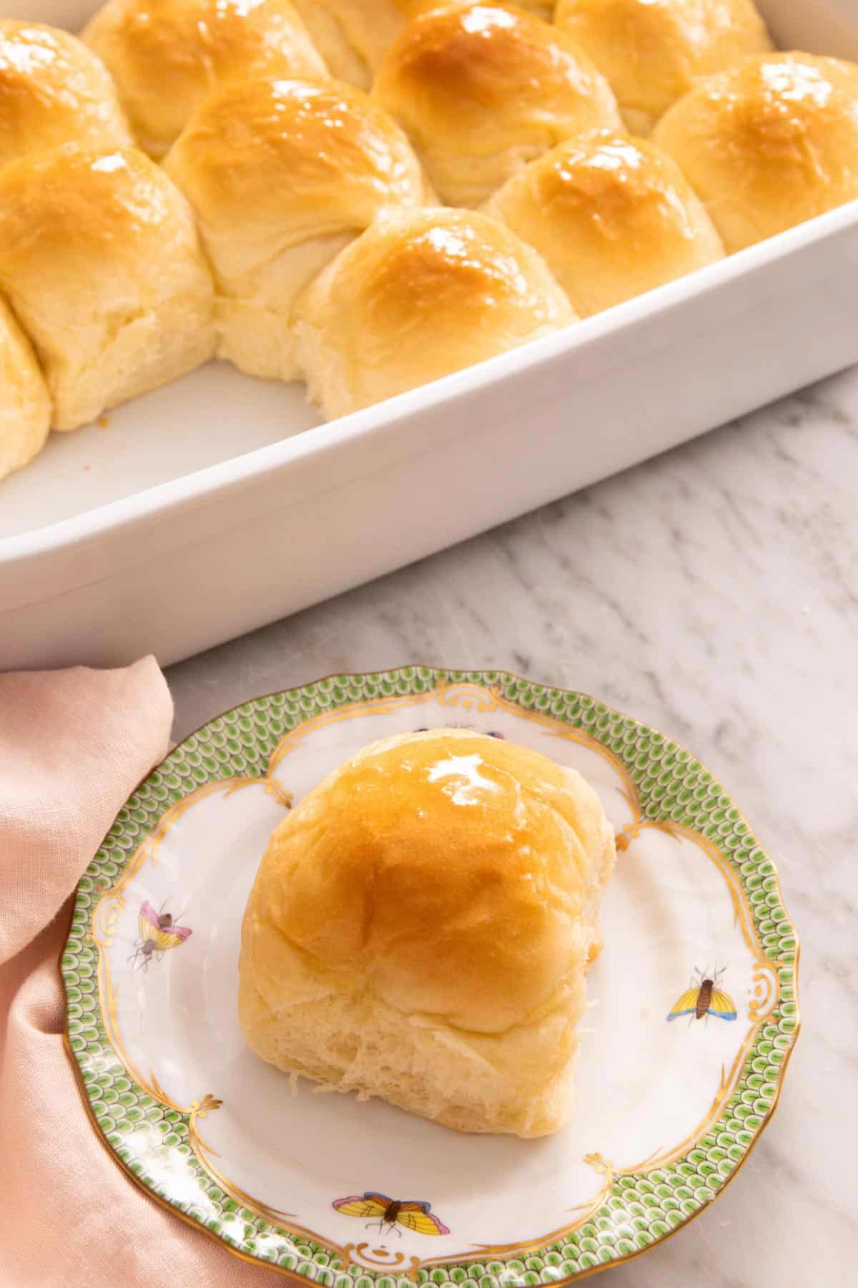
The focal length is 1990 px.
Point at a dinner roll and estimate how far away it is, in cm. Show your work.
Location: (431, 930)
Edges: (389, 1100), (481, 737)
Size in the image = √((481 - 389)² + (1100 - 737)²) = 374 px
Actual size ≈ 7.8 cm
Distance from the camera = focal length × actual size / size in the image = 1990 × 7.8 / 374 = 41.5 cm
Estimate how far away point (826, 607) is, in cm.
54.1
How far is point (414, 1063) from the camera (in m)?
0.41
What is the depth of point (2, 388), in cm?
53.6
